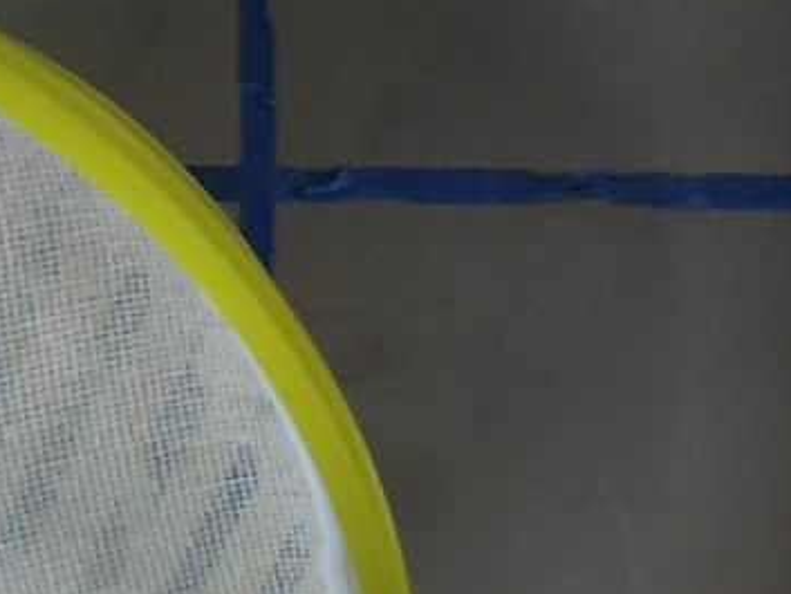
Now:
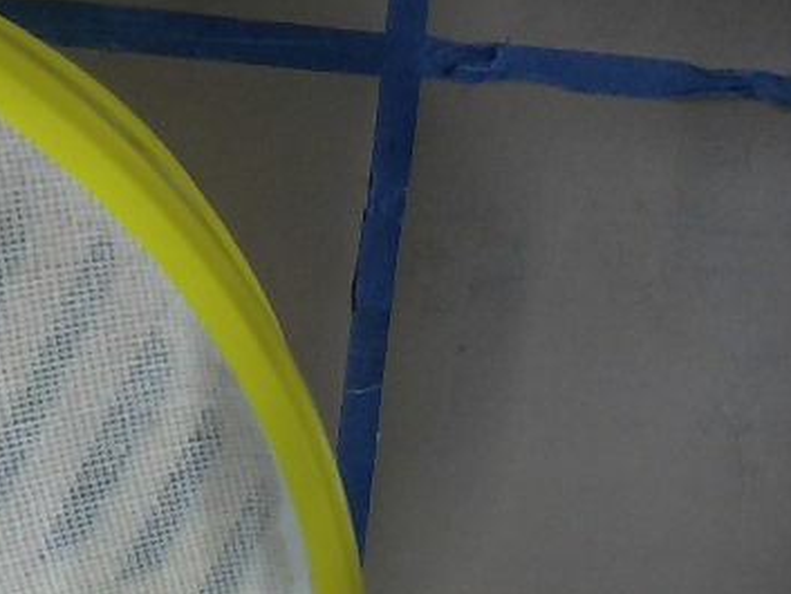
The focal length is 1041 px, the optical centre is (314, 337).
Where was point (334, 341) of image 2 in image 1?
hidden
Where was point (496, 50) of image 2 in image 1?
[340, 172]
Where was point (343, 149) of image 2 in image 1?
hidden
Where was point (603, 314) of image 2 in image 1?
[471, 400]
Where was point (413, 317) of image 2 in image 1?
hidden
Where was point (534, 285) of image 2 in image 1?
[400, 376]
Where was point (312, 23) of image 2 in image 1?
hidden
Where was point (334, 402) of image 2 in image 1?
hidden
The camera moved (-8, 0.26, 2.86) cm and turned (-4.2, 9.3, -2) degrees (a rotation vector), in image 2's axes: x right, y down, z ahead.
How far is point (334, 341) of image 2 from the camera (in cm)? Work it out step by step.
In image 1: hidden, so can't triangulate
Depth ≈ 26.2 cm
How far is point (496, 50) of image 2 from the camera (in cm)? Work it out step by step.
In image 1: (340, 172)
Lens distortion: small
Without the rotation = (340, 172) rotated by (4.2, -9.3, 2) degrees = (176, 89)
Shift in x = 176 - 496 = -320 px
Pixels from centre = 176 - 314 = -138 px
Depth = (focal length × move right - pixels from centre × move ahead) / shift = (1041 × (-8) - (-138) × 2.86) / (-320) = (-8328 - (-394.68)) / (-320) = -7933.32 / (-320) = 24.8 cm
